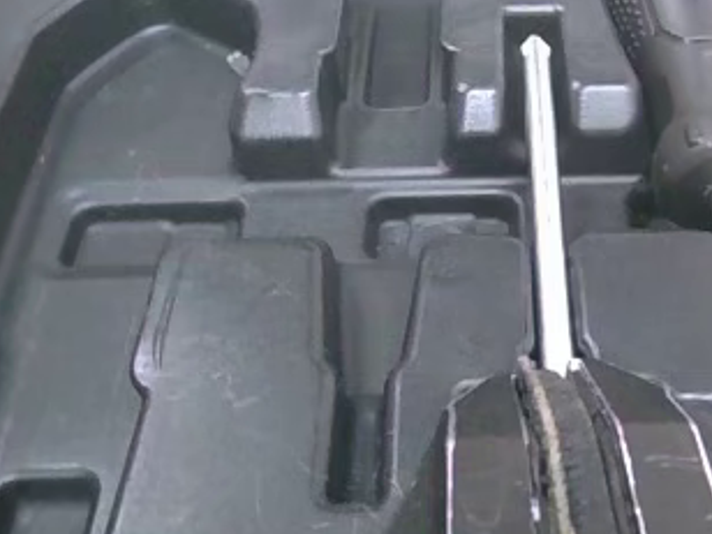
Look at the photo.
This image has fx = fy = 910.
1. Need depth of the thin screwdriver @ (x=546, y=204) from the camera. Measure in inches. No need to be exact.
Maybe 5 in.
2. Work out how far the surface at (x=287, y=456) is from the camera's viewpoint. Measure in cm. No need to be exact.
It's about 11 cm away.
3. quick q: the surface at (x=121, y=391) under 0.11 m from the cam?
No.
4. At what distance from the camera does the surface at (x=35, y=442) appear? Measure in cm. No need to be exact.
The surface at (x=35, y=442) sits about 13 cm away.
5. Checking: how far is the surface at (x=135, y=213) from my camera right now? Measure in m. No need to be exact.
Close to 0.16 m.
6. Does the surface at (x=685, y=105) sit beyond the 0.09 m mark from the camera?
Yes.
